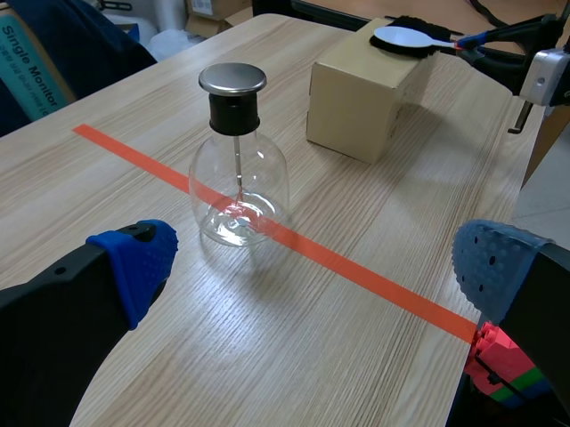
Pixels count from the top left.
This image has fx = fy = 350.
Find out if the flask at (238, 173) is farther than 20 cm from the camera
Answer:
Yes.
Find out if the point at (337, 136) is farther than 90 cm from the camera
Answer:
No.
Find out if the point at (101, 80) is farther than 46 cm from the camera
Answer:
Yes.
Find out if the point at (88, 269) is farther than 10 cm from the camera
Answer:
No.
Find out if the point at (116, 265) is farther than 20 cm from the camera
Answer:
No.
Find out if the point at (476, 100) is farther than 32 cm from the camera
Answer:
Yes.
